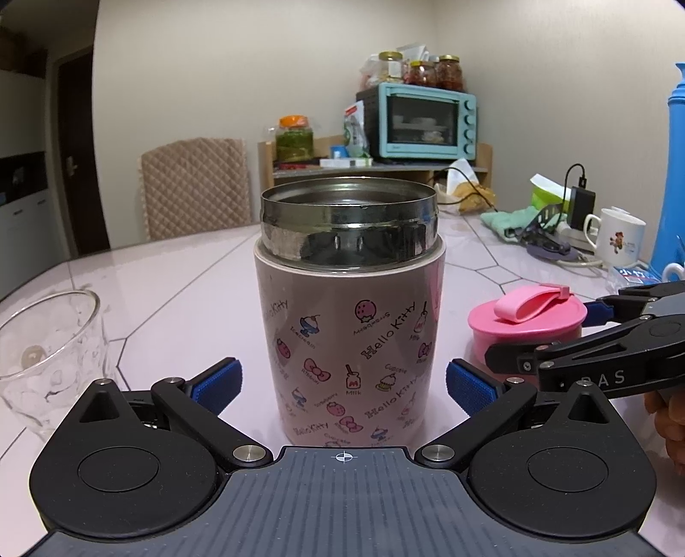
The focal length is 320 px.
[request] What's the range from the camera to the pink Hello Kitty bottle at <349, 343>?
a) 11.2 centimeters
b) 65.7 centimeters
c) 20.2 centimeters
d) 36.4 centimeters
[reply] a
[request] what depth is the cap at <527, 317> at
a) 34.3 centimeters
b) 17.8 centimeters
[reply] b
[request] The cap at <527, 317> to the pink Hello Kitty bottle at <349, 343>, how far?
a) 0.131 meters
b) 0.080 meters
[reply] a
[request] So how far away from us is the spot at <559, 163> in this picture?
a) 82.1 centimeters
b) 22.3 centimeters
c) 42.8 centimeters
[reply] a
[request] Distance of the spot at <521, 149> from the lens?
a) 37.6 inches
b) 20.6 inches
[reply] a
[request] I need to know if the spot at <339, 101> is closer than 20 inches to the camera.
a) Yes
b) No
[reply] b
